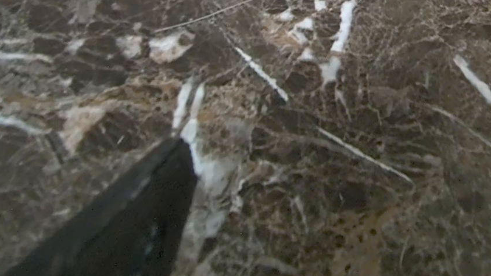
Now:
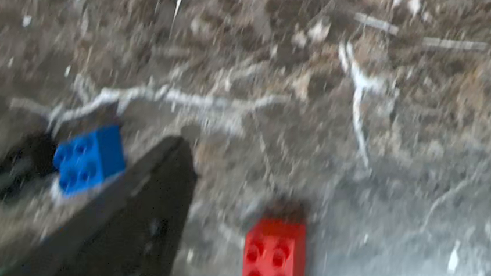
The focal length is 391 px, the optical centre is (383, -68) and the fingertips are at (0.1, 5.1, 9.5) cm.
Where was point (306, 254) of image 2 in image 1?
out of view
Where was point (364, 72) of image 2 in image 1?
[202, 143]
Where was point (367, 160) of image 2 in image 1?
out of view
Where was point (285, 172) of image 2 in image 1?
out of view
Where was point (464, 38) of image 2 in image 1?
[380, 155]
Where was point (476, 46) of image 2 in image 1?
[394, 174]
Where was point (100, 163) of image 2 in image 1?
out of view
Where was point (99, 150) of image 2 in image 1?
out of view
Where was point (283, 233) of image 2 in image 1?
out of view
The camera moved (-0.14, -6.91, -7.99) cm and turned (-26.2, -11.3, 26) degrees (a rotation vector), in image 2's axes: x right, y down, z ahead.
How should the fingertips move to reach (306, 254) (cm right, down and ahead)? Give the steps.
Same point in image 1: out of view, so can't triangulate
Estimated depth: about 24.4 cm
Right of the camera: about -4.8 cm
Down from the camera: about 18.8 cm
Offset = (right, down, depth) - fingertips = (-4.8, 18.8, 24.4) - (0.1, 5.1, 9.5) = (-4.9, 13.7, 14.9) cm
Would closing now pinch that exact spot? no
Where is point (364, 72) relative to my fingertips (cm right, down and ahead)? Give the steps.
Same point in image 1: (202, 143)
Lens distortion: small
With the camera's turn undone = (202, 143) rotated by (26.2, 11.3, -26) degrees = (359, -23)
Disparity in y = -23 - 72 = -95 px
Pixels from centre = -23 - (-68) = 45 px
Depth = (focal length * move down - pixels from centre * move ahead) / disparity = (391 * (-6.91) - 45 * (-7.99)) / (-95) = (-2701.81 - (-359.55)) / (-95) = -2342.26 / (-95) = 24.7 cm
Right of the camera: about -1.2 cm
Down from the camera: about 8.2 cm
Offset = (right, down, depth) - fingertips = (-1.2, 8.2, 24.7) - (0.1, 5.1, 9.5) = (-1.3, 3.1, 15.2) cm
Would closing now pinch that exact spot? no
